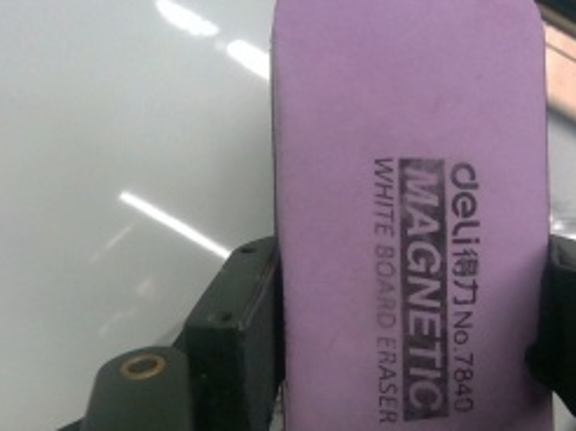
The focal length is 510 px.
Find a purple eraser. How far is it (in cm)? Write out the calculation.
Pixel: (410, 111)
Endpoints: (283, 252), (547, 247)
Span in the image = √((547 - 283)² + (252 - 247)²) = 264 px
Physical span ≈ 4.7 cm
Depth = focal length × physical span / span in the image = 510 × 4.7 / 264 = 9.1 cm
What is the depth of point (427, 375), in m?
0.09
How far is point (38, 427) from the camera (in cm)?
26.2
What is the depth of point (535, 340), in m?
0.09
